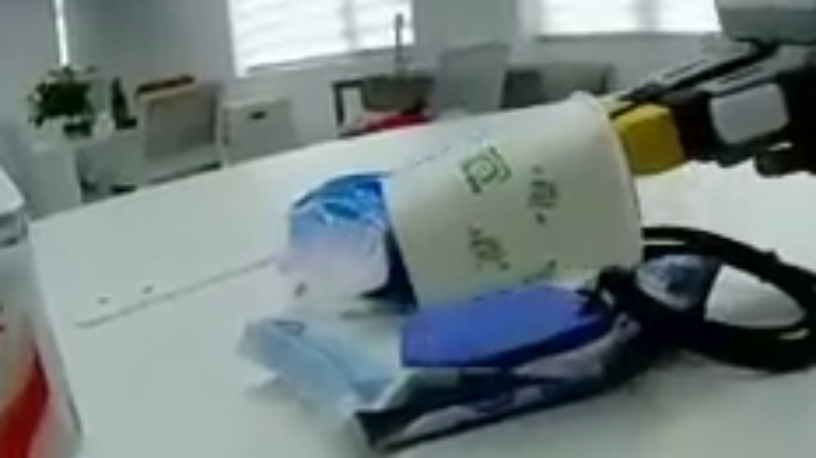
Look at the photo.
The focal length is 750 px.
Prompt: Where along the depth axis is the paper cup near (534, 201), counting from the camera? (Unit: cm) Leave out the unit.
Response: 25.3

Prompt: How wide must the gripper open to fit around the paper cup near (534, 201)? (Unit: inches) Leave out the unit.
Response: 2.3

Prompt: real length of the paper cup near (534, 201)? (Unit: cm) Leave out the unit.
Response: 8.4

